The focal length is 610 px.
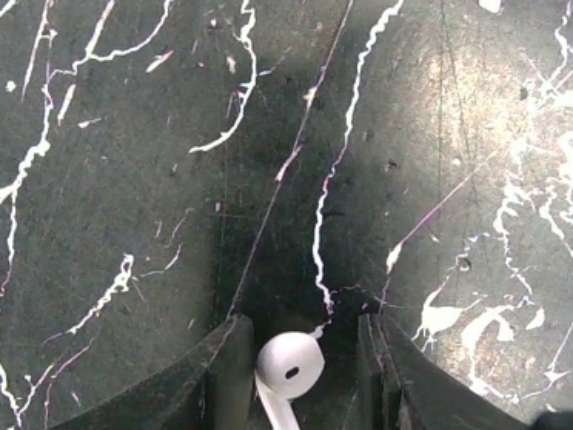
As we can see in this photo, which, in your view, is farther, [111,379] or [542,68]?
[111,379]

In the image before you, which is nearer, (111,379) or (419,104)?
(419,104)

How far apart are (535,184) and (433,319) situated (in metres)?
0.041

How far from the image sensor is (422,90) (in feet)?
0.451

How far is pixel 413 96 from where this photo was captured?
0.452 feet

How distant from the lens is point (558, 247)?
0.462ft

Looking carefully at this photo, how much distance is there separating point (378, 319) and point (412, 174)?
35 mm

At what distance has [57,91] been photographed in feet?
0.481

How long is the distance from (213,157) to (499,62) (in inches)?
2.72

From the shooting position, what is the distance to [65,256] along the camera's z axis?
0.508 ft

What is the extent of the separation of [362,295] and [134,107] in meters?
0.070

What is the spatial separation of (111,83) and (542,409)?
13.4 cm

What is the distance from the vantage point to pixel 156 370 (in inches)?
6.25

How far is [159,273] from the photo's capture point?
153 millimetres

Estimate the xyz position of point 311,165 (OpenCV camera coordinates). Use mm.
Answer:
(6, -11, 144)

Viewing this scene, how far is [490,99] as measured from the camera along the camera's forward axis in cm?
13.6

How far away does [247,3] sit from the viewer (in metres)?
0.138

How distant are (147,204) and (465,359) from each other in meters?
0.088

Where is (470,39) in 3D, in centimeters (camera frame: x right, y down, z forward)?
(4.1, -3.9, 13.4)

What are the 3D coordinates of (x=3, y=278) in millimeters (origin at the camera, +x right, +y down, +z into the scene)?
(-71, 16, 158)
